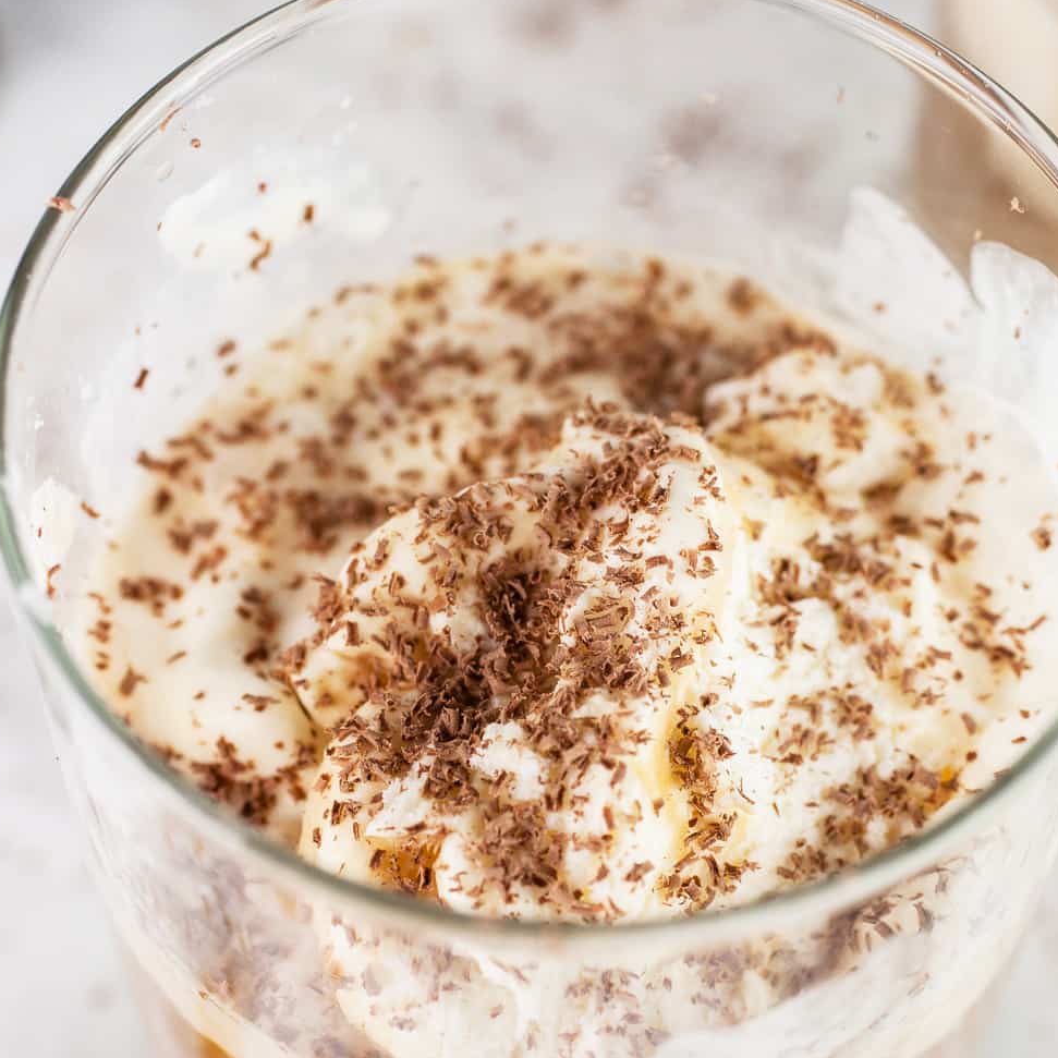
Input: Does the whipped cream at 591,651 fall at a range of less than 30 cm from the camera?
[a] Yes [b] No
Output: a
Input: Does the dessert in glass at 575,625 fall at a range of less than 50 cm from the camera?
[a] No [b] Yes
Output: b
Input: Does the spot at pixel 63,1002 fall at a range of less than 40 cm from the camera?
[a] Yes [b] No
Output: a
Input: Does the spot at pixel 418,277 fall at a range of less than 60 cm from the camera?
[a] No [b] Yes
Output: b
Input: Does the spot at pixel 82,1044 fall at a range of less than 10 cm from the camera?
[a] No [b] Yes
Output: a
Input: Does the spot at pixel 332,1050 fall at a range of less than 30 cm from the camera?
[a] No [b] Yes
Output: b
